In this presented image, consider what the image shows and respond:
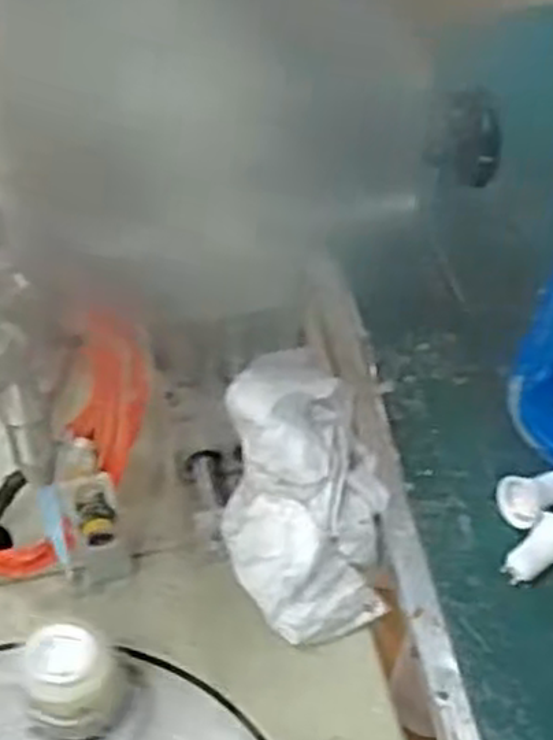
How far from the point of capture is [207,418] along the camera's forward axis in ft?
2.232

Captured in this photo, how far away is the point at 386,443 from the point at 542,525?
119 millimetres

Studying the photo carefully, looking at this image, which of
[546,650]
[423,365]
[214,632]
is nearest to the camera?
[546,650]

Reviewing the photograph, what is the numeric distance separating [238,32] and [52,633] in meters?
0.449

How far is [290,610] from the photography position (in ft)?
2.034

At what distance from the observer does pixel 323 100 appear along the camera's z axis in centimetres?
78.6

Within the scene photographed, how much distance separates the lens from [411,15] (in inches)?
30.77

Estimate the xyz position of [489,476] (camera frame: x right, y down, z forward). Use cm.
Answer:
(14.5, 7.3, 67.0)

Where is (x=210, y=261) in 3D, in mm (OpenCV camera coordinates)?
(-47, -75, 731)

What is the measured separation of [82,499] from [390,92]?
40.1cm

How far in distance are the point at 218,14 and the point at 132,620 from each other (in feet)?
1.402

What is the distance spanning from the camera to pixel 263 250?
2.463 ft

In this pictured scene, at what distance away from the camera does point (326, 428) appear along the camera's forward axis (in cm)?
62.8

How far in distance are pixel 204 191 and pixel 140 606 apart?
0.301 m

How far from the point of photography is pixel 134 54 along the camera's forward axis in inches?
28.81

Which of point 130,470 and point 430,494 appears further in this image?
point 130,470

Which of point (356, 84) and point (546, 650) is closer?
point (546, 650)

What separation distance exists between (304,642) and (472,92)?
43.3cm

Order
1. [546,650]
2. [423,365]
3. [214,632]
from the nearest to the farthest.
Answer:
[546,650] → [214,632] → [423,365]

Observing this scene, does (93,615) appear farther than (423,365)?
No

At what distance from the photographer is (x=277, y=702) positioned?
0.620 m

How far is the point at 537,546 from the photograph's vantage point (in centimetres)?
61.4

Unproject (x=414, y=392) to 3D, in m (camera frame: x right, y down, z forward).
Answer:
(0.097, 0.017, 0.705)
